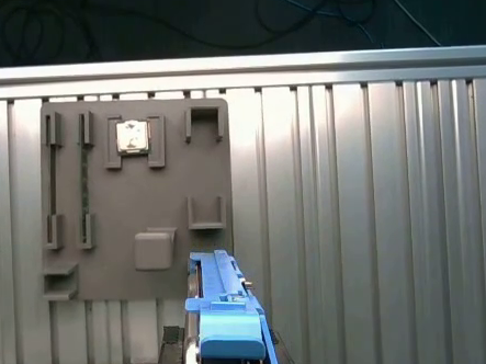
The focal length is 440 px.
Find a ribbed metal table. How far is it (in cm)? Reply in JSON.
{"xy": [363, 196], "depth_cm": 48.3}
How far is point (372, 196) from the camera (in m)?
0.483
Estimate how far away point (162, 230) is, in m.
0.469
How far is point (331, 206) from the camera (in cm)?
48.3
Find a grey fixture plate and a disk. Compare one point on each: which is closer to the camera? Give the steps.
Grey fixture plate: at (135, 198), depth: about 47.5 cm
Disk: at (221, 332), depth: about 11.9 cm
Compare the depths: 11.9 < 47.5
Answer: disk
